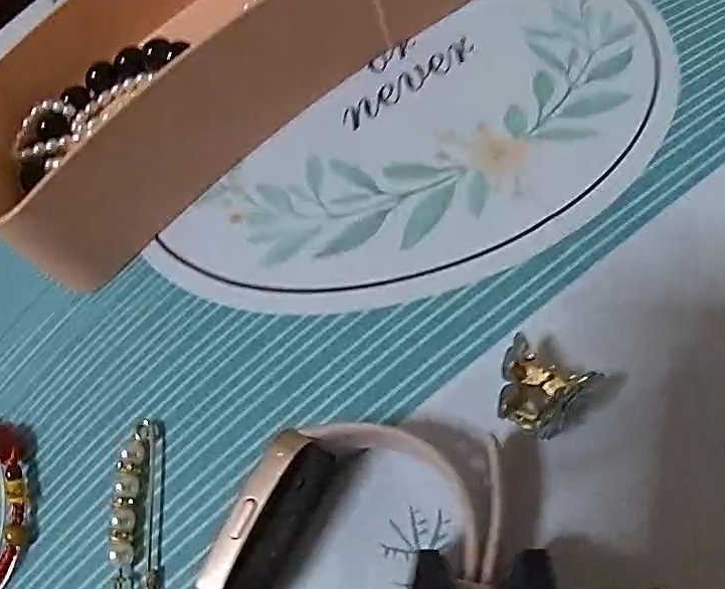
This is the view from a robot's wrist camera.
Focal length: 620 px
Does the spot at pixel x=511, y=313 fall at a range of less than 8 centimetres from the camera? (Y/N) N
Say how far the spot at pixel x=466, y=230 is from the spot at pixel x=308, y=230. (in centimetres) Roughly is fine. 5 centimetres
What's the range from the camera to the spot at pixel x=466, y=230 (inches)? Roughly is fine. 6 inches
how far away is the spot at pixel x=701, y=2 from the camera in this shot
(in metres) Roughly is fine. 0.19 metres
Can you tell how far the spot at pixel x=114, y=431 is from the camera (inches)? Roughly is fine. 7 inches
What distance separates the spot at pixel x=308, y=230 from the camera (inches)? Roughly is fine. 7 inches
